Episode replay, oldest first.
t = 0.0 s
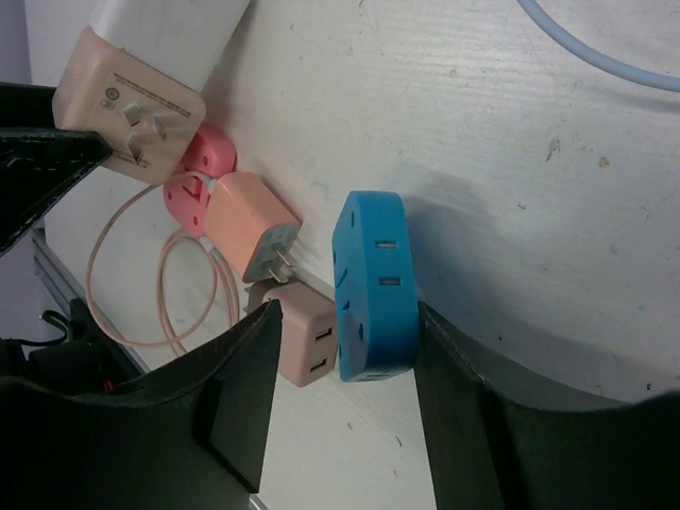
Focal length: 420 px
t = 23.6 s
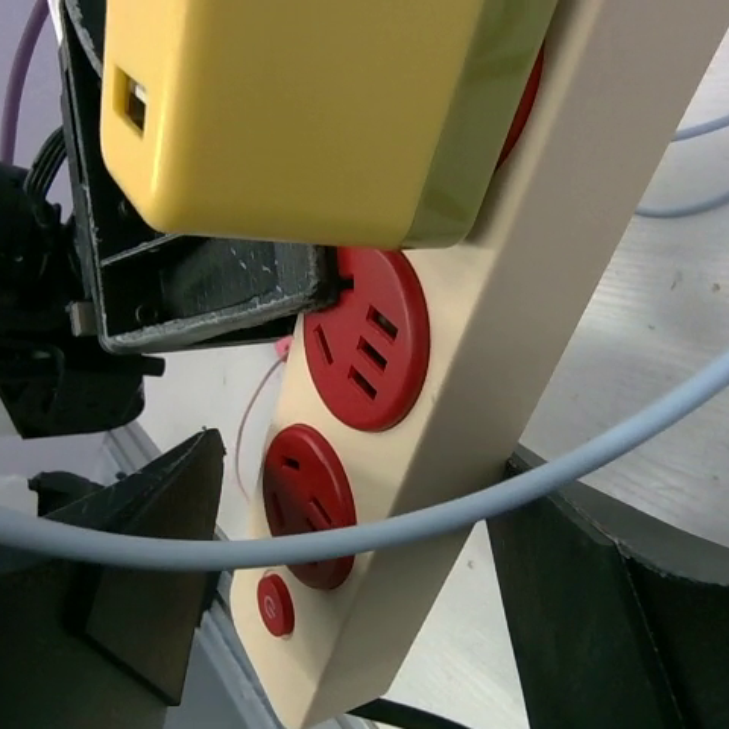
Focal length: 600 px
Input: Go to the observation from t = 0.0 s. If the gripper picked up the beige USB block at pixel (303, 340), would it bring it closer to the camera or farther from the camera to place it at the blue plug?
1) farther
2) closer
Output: 2) closer
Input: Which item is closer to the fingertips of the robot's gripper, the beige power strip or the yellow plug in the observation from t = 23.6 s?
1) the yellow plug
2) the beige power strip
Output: 2) the beige power strip
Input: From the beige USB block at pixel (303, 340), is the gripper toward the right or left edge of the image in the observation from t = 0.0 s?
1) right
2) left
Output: 1) right
